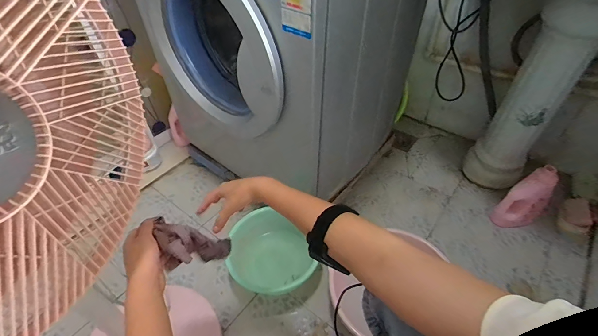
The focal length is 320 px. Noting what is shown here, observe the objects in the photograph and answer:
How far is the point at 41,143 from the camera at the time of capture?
0.28 meters

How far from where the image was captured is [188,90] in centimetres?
87.1

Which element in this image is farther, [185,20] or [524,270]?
[524,270]

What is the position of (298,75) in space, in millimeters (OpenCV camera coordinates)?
(-1, -176, 602)

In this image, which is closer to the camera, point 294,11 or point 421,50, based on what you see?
point 294,11

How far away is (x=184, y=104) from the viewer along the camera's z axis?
1076 mm

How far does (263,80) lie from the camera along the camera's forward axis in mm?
642

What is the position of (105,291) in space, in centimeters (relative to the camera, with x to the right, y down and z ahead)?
(-34.6, 21.9, 57.4)

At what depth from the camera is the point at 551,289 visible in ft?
2.81

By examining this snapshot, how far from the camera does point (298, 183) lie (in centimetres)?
88.5

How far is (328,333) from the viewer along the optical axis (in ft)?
2.60

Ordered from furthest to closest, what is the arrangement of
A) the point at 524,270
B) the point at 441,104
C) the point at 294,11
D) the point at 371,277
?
1. the point at 441,104
2. the point at 524,270
3. the point at 294,11
4. the point at 371,277

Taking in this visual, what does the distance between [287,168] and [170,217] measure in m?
0.48

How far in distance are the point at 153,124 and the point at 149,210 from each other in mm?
358

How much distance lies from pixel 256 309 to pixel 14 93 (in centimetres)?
75.6

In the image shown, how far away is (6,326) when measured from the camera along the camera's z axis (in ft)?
0.87

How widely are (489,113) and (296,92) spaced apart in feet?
3.18

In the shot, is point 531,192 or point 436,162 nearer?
point 531,192

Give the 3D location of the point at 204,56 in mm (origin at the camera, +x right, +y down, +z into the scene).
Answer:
(-259, -308, 877)

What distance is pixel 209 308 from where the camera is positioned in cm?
83.5

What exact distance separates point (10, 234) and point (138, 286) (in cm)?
15.8

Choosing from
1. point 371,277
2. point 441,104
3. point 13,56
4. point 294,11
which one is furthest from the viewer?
point 441,104

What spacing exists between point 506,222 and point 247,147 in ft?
2.73
